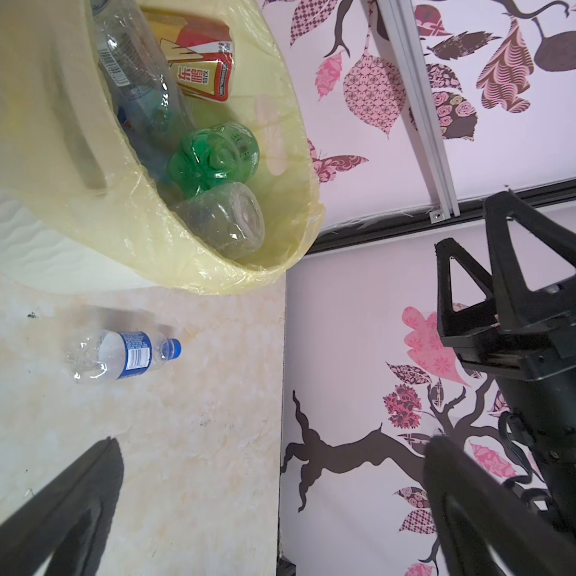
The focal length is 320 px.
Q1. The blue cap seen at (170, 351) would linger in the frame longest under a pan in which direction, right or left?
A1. left

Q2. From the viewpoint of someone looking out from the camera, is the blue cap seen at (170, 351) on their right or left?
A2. left

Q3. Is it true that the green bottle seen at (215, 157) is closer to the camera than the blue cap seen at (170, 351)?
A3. yes

